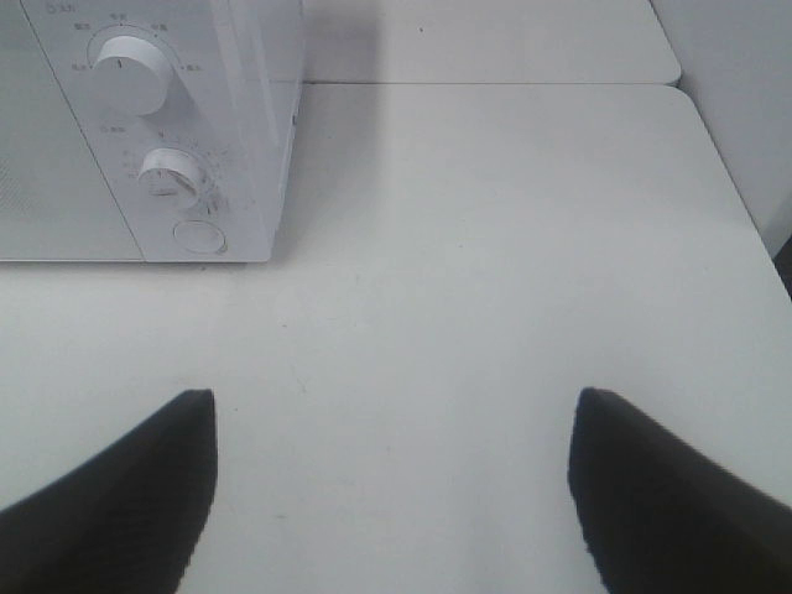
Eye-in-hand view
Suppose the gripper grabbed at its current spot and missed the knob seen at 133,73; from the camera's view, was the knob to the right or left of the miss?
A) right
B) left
B

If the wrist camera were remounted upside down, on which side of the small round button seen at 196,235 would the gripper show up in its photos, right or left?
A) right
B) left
B

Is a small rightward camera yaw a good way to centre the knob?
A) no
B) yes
A

